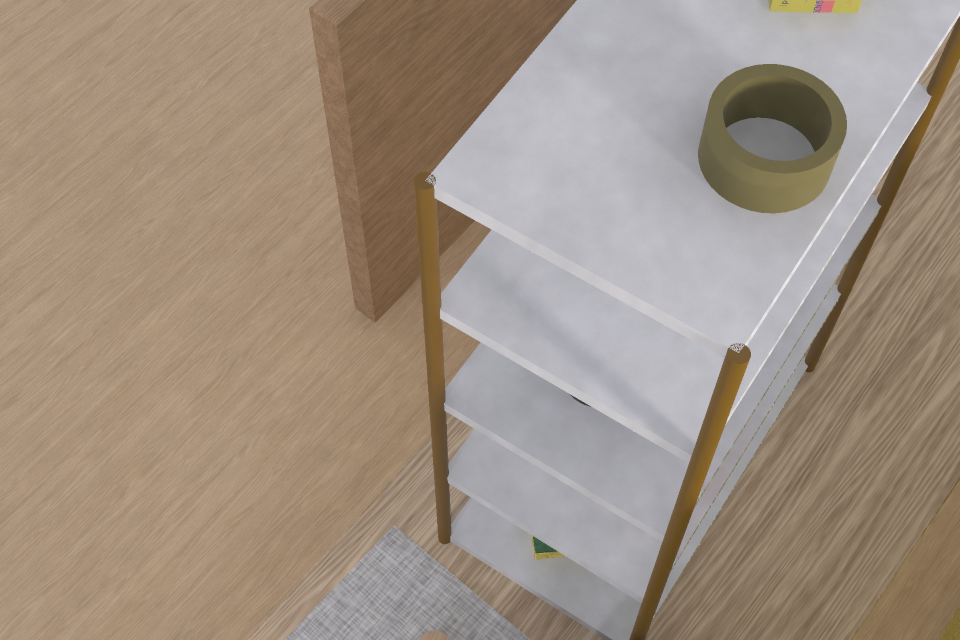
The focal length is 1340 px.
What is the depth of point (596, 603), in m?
1.540
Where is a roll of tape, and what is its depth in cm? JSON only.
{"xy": [782, 104], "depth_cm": 98.2}
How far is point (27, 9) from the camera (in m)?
3.208
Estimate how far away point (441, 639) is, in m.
1.470
